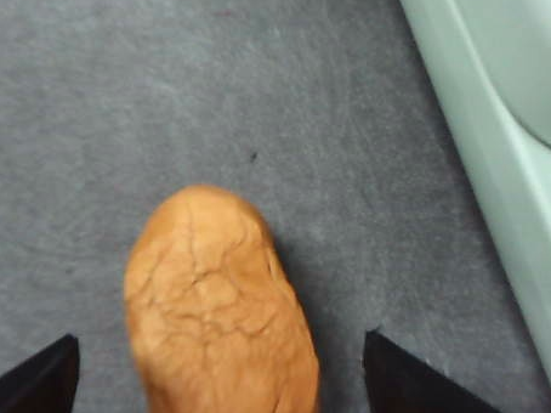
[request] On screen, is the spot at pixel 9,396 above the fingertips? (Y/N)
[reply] N
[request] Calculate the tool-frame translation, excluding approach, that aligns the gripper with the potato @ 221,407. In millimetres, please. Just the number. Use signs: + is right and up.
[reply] (-1, -22)
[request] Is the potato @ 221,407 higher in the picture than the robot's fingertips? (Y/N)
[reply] N
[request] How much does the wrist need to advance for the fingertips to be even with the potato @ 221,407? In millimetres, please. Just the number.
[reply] 8
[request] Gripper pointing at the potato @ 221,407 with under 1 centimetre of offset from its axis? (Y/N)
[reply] N
